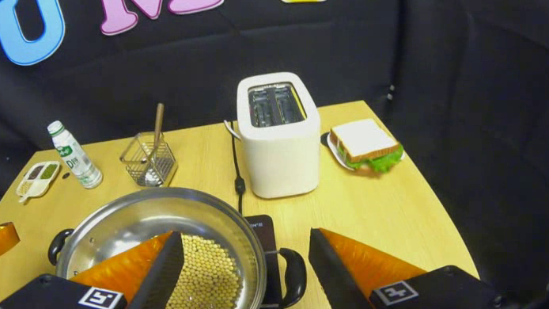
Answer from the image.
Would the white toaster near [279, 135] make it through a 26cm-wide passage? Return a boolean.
true

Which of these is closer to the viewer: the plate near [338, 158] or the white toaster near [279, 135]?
The white toaster, it seems.

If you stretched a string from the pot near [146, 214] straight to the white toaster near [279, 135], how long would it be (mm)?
About 233mm.

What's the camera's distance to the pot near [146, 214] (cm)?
About 32.5cm from the camera.

